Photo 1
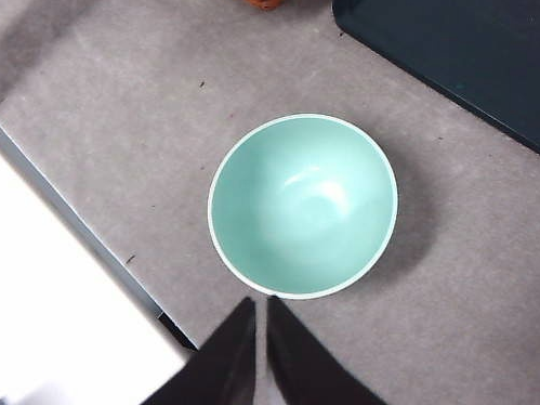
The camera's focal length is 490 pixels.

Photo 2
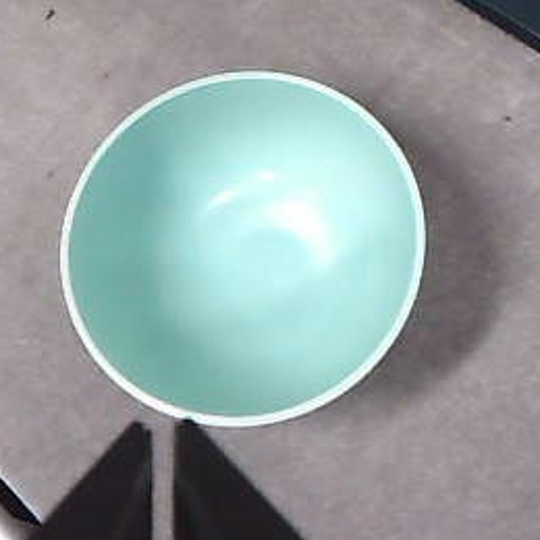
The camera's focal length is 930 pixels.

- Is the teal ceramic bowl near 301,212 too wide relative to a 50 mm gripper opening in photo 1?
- yes
